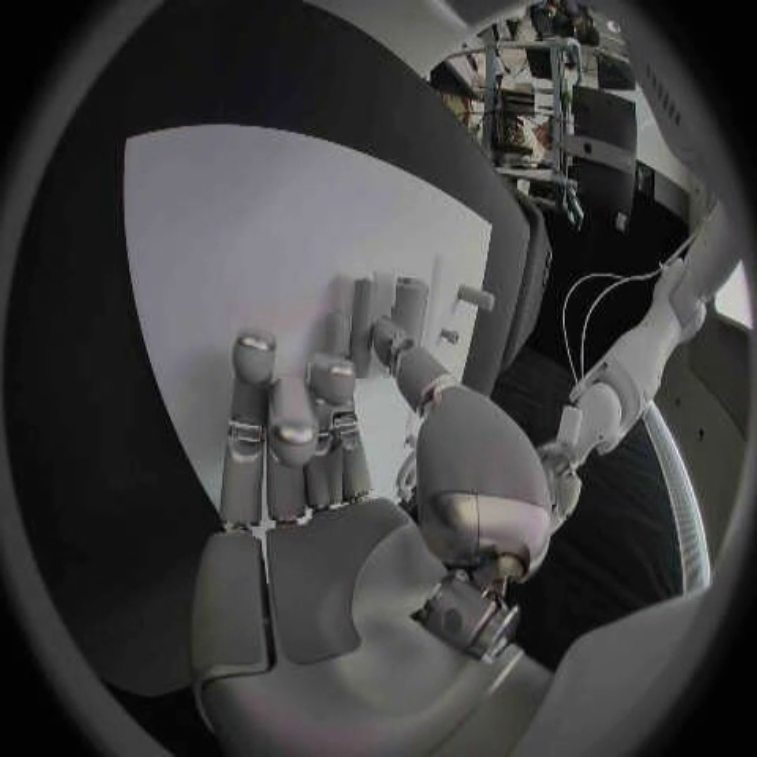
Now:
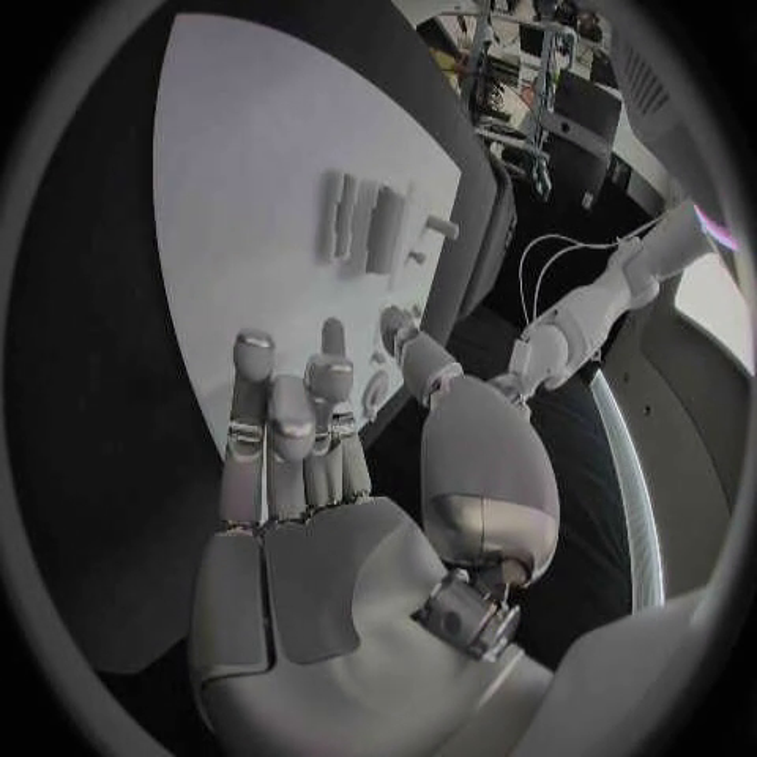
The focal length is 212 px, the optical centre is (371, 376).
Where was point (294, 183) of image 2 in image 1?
[298, 297]
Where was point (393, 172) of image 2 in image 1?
[414, 253]
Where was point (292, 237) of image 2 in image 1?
[303, 353]
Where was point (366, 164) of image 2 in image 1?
[382, 254]
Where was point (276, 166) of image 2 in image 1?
[276, 283]
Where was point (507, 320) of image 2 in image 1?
[555, 361]
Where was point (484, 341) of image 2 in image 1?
[530, 387]
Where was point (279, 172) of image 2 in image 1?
[280, 289]
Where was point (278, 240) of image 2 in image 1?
[288, 359]
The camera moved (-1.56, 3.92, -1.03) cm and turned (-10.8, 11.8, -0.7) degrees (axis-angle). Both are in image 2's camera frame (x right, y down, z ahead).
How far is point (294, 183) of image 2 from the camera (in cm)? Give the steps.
Match in image 1: (298, 297)
Lens distortion: too large to triangulate
Estimated depth ≈ 10.8 cm
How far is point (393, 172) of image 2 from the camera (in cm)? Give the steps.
Match in image 1: (414, 253)
Lens distortion: too large to triangulate
Estimated depth ≈ 16.5 cm
